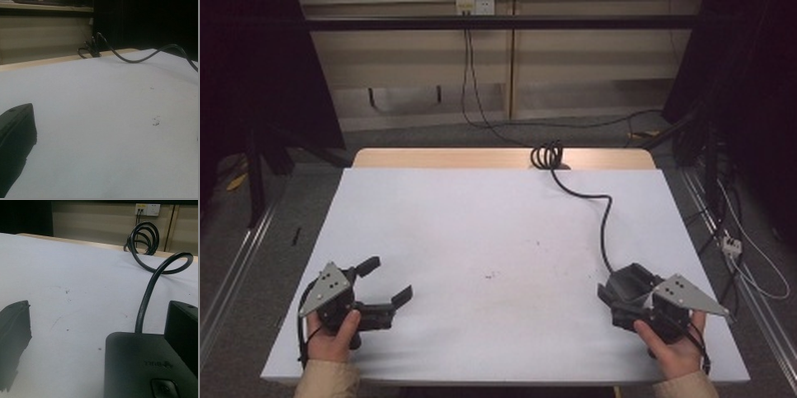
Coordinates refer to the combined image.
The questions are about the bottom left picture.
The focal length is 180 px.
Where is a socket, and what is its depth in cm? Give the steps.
Position in the image: (148, 209)
Opposite edges: (135, 209), (159, 210)
Size in the image = sqrt((159 - 135)^2 + (210 - 209)^2) = 24 px
Physical size ≈ 17.1 cm
Distance = focal length * physical size / size in the image = 180 * 17.1 / 24 = 128.3 cm
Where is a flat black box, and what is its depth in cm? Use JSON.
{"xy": [149, 369], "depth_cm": 9.7}
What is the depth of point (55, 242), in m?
0.503
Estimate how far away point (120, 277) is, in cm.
31.3
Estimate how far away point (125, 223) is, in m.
1.451
